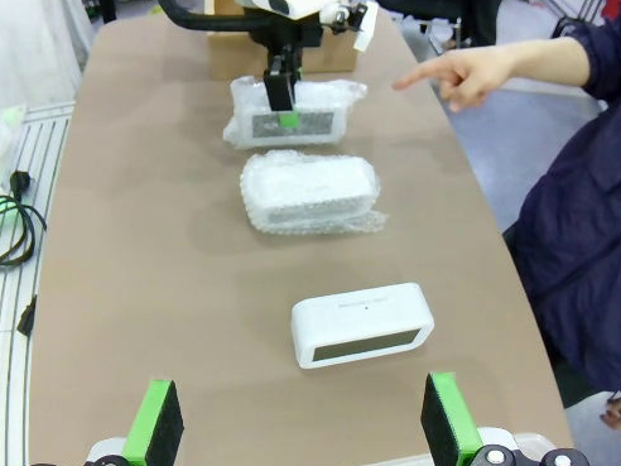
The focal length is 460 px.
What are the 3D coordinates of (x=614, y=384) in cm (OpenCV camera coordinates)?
(46.3, 22.1, 56.2)

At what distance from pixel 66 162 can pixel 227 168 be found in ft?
0.805

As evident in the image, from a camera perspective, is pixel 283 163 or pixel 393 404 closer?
pixel 393 404

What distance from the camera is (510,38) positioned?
266.7 cm

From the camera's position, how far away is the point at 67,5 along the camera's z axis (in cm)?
171.4

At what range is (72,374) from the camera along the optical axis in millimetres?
435

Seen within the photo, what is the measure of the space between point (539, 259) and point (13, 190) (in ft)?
2.895

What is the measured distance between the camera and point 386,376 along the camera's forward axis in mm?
466

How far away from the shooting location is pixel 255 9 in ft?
1.534

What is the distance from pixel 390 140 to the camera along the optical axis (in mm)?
667

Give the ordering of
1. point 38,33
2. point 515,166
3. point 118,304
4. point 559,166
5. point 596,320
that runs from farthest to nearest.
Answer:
point 515,166, point 38,33, point 559,166, point 596,320, point 118,304

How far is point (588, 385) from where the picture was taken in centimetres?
64.0

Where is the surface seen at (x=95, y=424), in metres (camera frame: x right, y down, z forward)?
(-0.221, 0.195, 0.407)

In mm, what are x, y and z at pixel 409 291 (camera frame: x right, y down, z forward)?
(98, 57, 445)

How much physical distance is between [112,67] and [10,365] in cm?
52.9

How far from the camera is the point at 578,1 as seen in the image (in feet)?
10.294

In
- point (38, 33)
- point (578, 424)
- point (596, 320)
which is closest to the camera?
point (596, 320)

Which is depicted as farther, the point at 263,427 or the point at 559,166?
the point at 559,166

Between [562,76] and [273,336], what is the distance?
518mm

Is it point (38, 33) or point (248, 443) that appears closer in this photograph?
point (248, 443)

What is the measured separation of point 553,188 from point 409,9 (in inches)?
62.72

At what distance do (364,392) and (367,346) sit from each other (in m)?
0.055

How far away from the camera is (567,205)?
58.0cm
